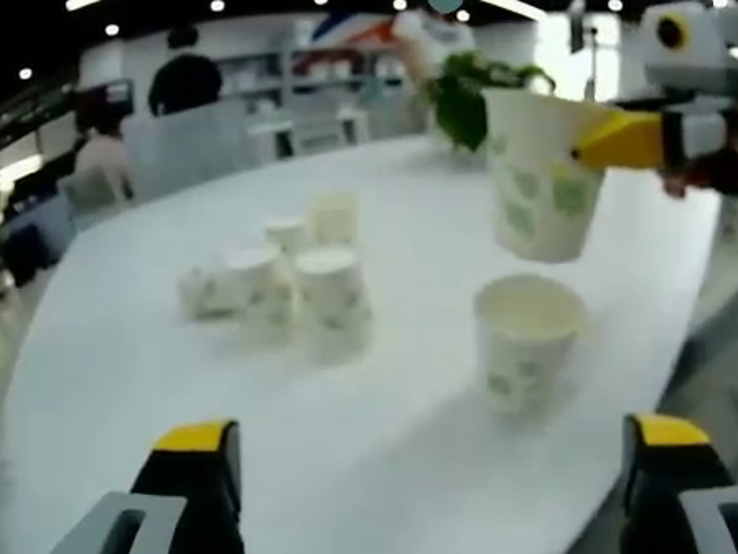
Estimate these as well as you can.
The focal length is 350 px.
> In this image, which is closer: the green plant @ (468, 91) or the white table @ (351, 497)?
The white table.
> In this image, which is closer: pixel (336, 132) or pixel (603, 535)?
Pixel (603, 535).
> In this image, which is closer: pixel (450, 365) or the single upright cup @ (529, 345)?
The single upright cup @ (529, 345).
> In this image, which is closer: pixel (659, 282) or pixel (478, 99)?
Pixel (659, 282).
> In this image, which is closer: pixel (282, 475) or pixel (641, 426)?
Pixel (641, 426).
